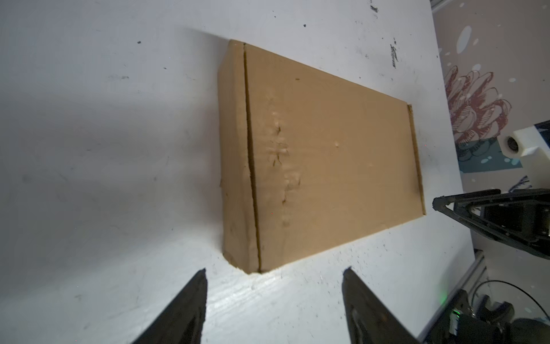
Say how far the tool tip is from the plain brown corrugated-cardboard paper box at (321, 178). Measure in m. Number only.
0.101
